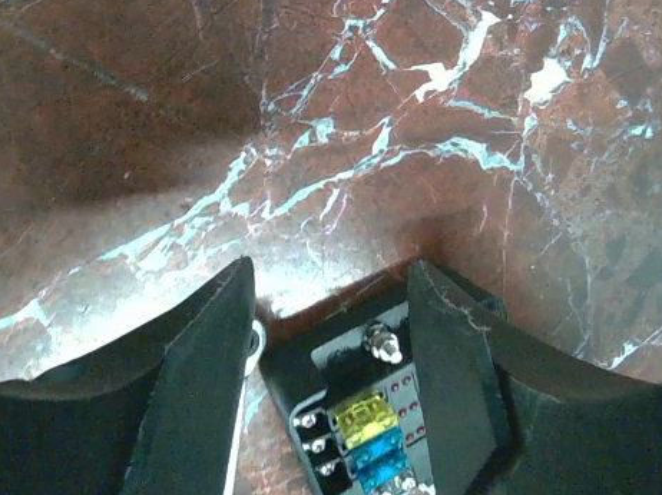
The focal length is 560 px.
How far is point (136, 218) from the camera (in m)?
0.168
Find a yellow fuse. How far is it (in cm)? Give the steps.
Pixel: (367, 418)
Endpoints: (341, 430), (389, 406)
Apparent span = √((389 - 341)² + (430 - 406)²) = 54 px
Actual span ≈ 1.8 cm
Distance = focal length · actual span / apparent span = 560 · 1.8 / 54 = 18.7 cm
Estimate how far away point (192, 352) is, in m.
0.088
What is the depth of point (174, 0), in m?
0.155
